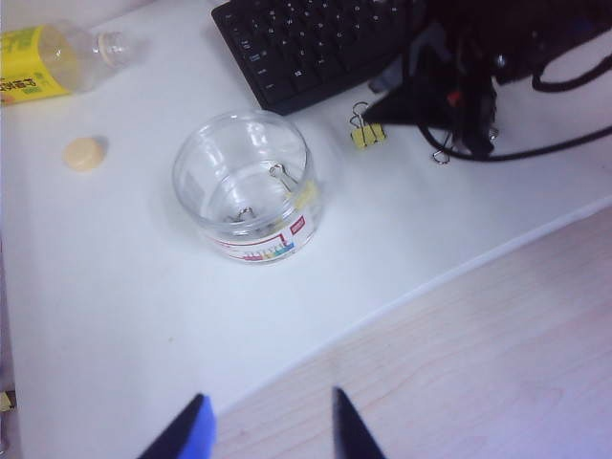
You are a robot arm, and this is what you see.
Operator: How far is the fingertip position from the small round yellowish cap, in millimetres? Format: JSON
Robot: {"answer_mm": 386}
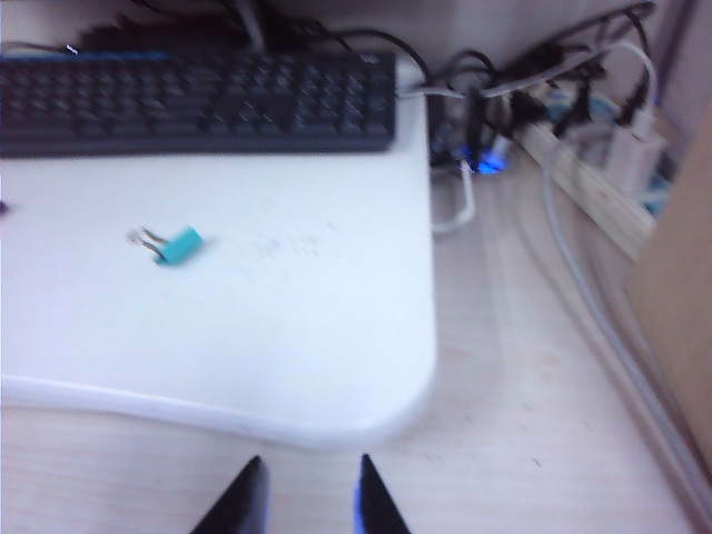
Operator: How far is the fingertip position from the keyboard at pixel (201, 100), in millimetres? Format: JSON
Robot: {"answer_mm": 382}
